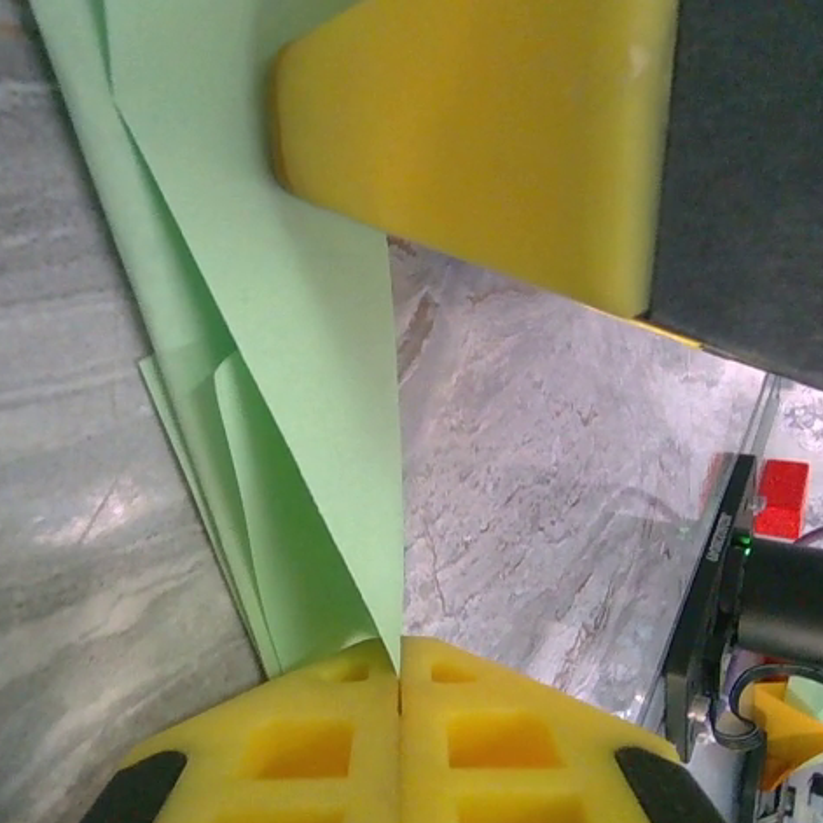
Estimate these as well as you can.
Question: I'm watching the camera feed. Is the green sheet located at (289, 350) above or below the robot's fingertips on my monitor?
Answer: above

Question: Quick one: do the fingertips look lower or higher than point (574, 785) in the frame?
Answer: higher

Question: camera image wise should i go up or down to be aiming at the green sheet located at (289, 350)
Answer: up

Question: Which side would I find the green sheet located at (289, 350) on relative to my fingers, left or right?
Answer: left

